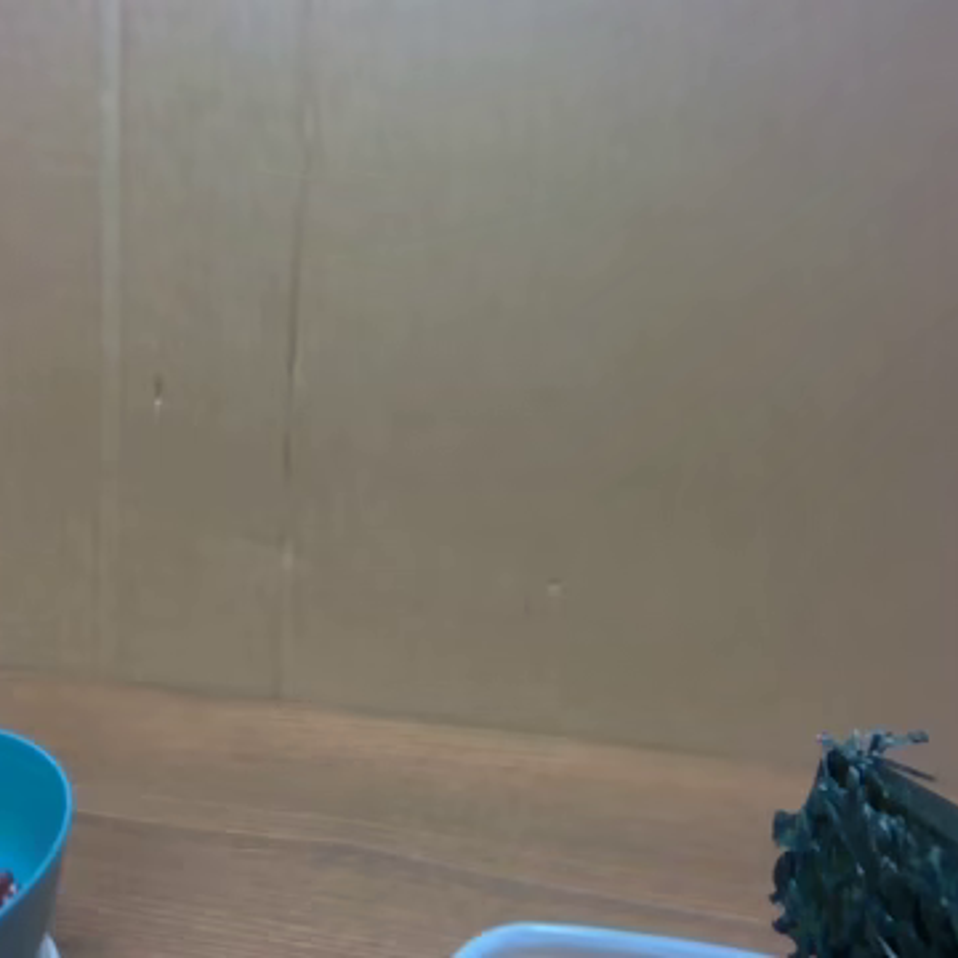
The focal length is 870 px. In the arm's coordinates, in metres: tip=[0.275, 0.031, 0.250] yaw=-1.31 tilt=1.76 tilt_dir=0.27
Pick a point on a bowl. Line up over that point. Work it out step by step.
Bowl: at (14, 770)
Spot straight below the gripper: below the picture
Error right in the picture: about -0.161 m
Error up in the picture: about 0.257 m
Picture right, in the arm's axes = (cos(yaw), sin(yaw)) = (cos(-1.31), sin(-1.31)) = (0.258, -0.966)
Picture up, in the arm's axes = (-sin(yaw), cos(yaw)) = (0.966, 0.258)
Move = error right * picture right + error up * picture up = -0.161 * (0.258, -0.966) + 0.257 * (0.966, 0.258) = (0.207, 0.222) m
Goal = tip + move = (0.275, 0.031) + (0.207, 0.222) = (0.482, 0.253) m
Length of the move = sqrt(0.207^2 + 0.222^2) = 0.304 m
Lined up before the move (within 0.02 m)? 0.304 >= 0.02, so no
